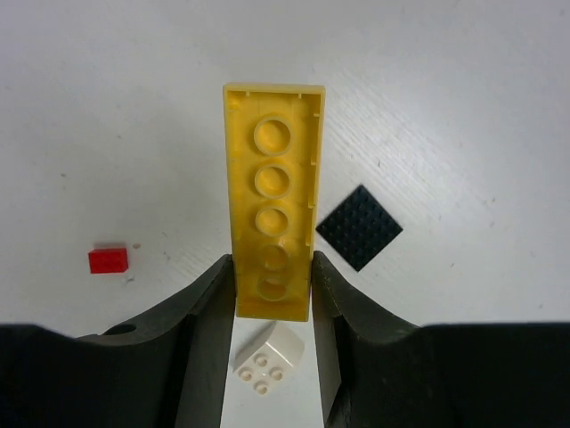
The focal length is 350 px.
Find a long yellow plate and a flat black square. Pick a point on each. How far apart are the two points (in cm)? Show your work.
Long yellow plate: pixel (272, 223), depth ≈ 12.9 cm
Flat black square: pixel (359, 226), depth ≈ 26.5 cm
Gap across the image ≈ 6.0 cm
Depth gap = 26.5 - 12.9 = 13.6 cm
Total distance = √(gap across the image² + depth gap²) = √(6.0² + 13.6²) = 14.9 cm
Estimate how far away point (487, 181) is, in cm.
26.6
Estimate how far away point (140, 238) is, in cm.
25.7
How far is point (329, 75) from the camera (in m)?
0.25
